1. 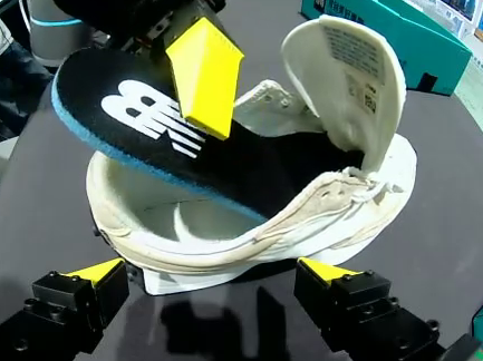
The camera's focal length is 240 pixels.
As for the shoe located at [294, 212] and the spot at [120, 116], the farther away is the shoe located at [294, 212].
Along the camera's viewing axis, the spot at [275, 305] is 0.173 metres out.
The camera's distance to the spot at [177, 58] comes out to 0.075 metres.
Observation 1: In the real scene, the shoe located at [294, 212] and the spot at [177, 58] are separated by 0.083 metres, point to point.
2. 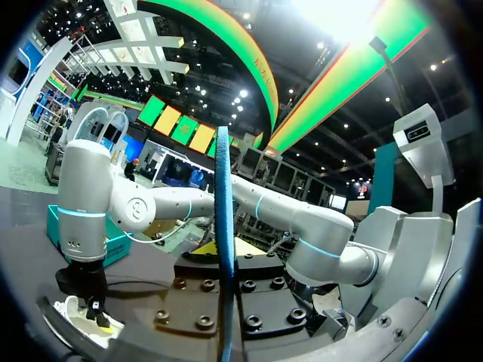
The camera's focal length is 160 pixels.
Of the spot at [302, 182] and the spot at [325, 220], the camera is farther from the spot at [302, 182].
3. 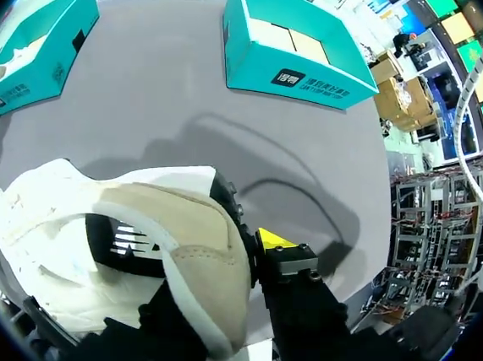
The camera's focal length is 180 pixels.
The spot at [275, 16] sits 0.358 metres from the camera.
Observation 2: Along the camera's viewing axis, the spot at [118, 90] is 6.187 metres out.
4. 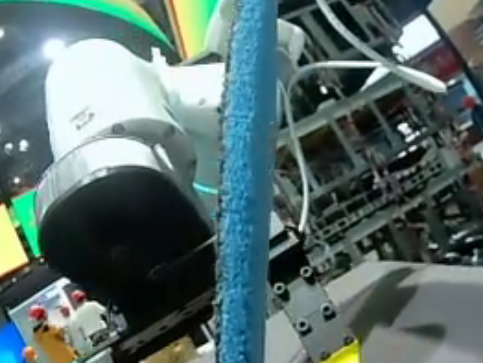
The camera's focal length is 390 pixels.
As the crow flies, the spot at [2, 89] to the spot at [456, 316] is 6.522 metres.
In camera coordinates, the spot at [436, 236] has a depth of 2.424 metres.
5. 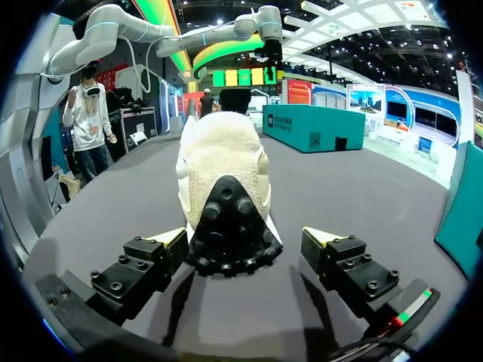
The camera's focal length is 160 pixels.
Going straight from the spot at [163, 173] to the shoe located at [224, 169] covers 0.278 metres.
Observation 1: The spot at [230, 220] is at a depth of 0.150 metres.
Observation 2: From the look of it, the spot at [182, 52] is 4.326 metres from the camera.
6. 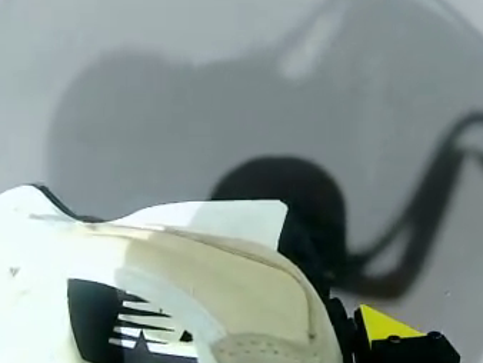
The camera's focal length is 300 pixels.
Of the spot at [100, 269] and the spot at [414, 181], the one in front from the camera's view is the spot at [100, 269].
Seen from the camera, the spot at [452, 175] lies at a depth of 0.143 metres.
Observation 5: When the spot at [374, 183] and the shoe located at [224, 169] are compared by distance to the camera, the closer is the shoe located at [224, 169].
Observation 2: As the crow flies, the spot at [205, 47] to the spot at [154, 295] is 6.126 metres.
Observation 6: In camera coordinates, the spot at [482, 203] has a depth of 0.141 metres.
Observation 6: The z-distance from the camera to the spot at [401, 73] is 0.148 metres.
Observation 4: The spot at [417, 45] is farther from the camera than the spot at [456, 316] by 5.168 metres.
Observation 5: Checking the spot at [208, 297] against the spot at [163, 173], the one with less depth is the spot at [208, 297].
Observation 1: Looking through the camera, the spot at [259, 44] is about 0.394 metres away.
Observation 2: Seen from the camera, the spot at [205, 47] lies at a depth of 3.974 metres.
